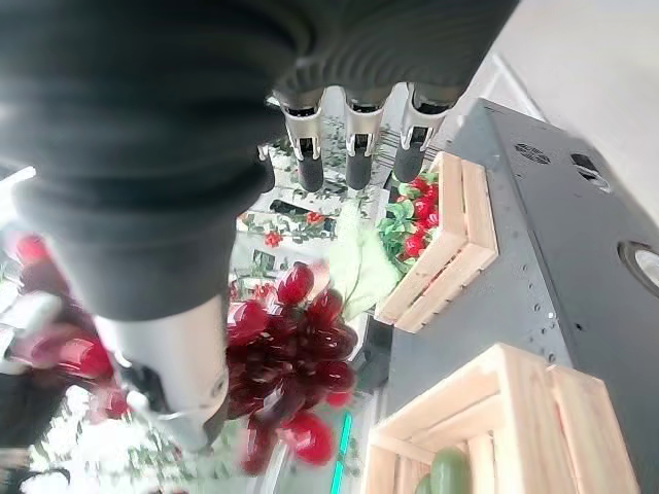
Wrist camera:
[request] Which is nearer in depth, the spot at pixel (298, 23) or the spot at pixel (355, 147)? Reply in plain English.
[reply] Between the spot at pixel (298, 23) and the spot at pixel (355, 147), the one more in the foreground is the spot at pixel (298, 23).
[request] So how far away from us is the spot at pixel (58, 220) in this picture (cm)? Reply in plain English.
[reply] The spot at pixel (58, 220) appears at a camera distance of 5.4 centimeters.
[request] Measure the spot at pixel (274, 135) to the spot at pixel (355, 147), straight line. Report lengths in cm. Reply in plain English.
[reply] The real-world distance between the spot at pixel (274, 135) and the spot at pixel (355, 147) is approximately 11.5 centimeters.
